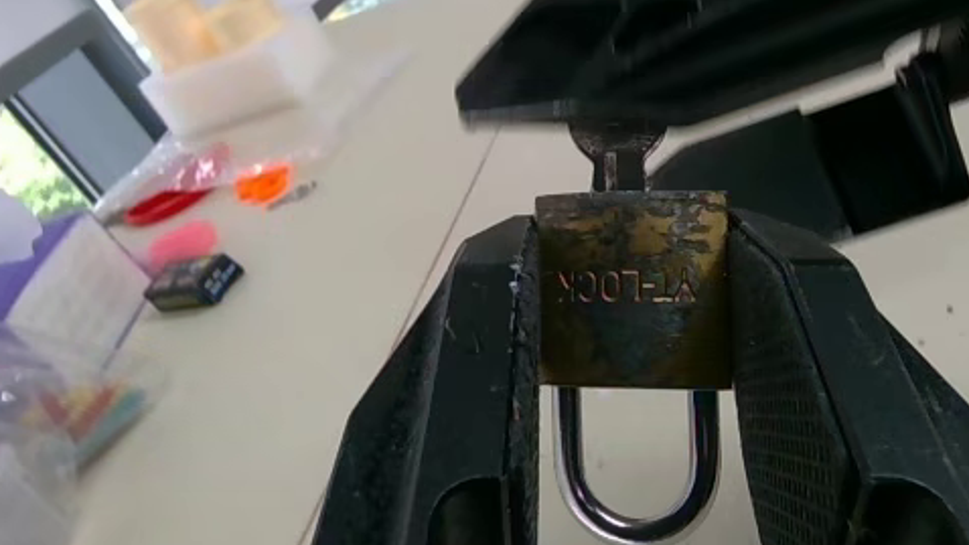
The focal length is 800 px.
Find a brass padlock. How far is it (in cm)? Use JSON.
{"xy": [631, 260], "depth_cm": 9.1}
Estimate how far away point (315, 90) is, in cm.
62.4
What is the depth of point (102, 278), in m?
0.402
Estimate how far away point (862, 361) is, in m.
0.065
